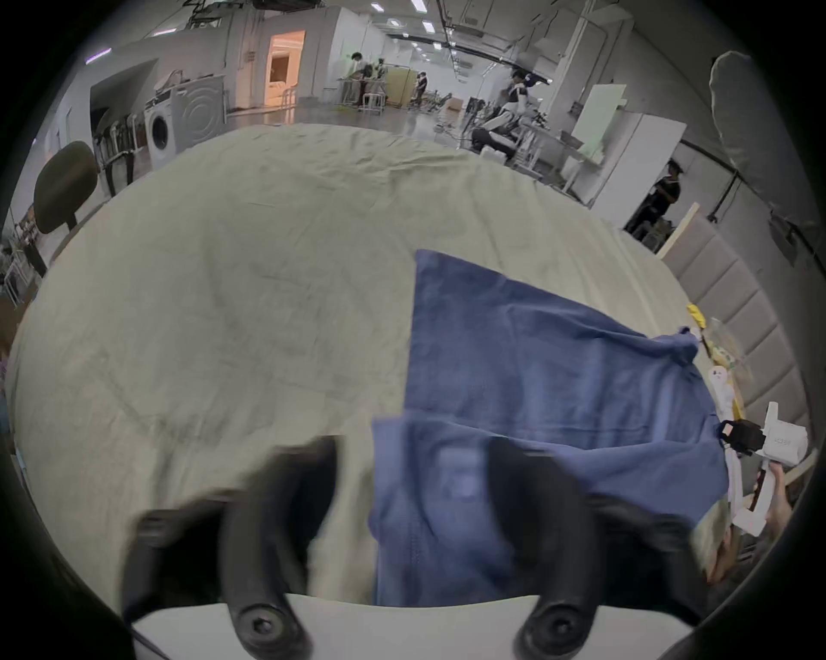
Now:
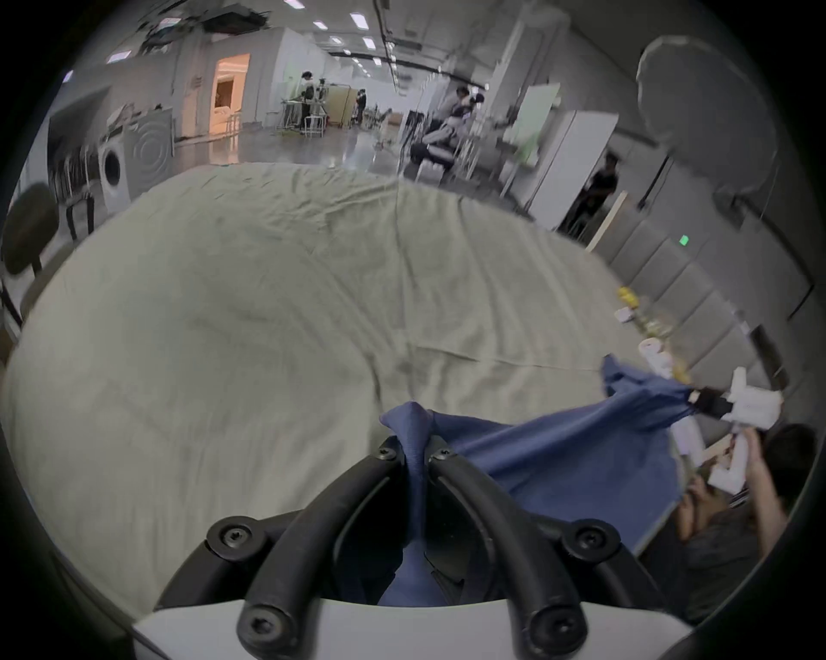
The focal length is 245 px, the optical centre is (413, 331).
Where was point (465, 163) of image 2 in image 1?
[527, 154]
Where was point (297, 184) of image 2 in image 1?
[356, 143]
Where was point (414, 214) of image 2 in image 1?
[490, 186]
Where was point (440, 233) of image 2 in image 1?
[521, 210]
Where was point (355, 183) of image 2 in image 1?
[421, 149]
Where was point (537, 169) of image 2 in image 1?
[602, 168]
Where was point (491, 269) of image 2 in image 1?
[578, 259]
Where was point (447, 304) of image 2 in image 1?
[540, 291]
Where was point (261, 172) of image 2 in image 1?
[317, 131]
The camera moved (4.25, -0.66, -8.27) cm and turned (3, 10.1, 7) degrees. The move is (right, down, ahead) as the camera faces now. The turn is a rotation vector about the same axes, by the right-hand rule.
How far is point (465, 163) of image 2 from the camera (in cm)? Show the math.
Match in image 1: (527, 154)
Lens distortion: too large to triangulate
Depth ~ 352.0 cm
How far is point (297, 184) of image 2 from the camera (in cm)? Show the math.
Match in image 1: (356, 143)
Lens distortion: too large to triangulate
Depth ~ 54.0 cm
